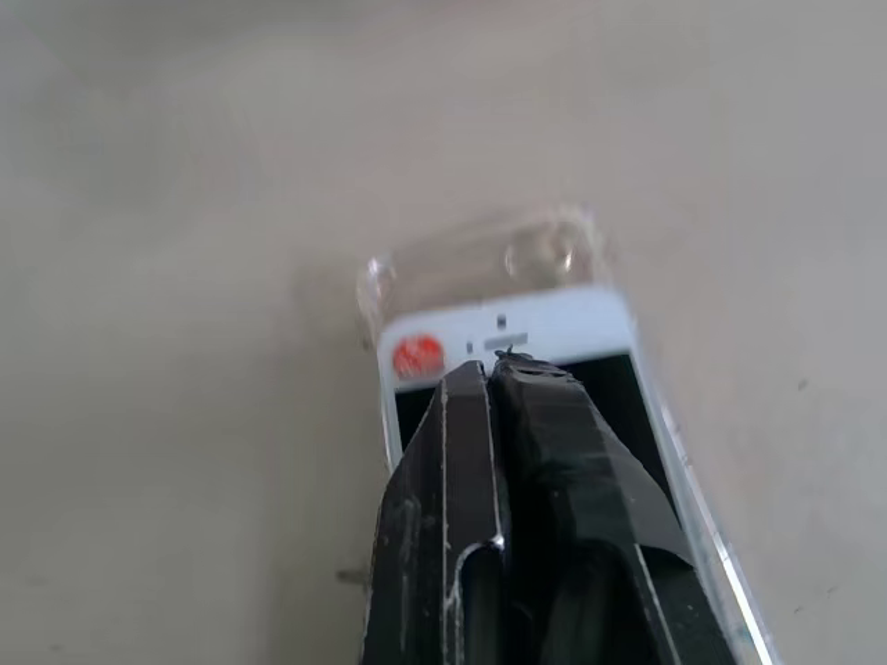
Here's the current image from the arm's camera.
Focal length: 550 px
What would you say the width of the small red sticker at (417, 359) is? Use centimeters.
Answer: about 1.1 cm
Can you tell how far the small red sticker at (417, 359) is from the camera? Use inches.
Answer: about 4.6 in
